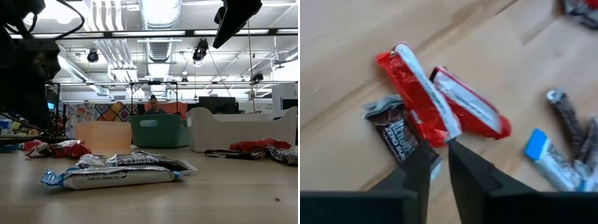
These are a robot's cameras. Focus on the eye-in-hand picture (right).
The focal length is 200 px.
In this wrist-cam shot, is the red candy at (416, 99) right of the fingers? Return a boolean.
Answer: false
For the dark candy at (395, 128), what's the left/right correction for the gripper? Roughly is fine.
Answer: 3 cm left
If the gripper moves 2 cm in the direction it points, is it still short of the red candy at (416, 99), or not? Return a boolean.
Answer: true
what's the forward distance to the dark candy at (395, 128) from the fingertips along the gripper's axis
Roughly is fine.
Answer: 4 cm
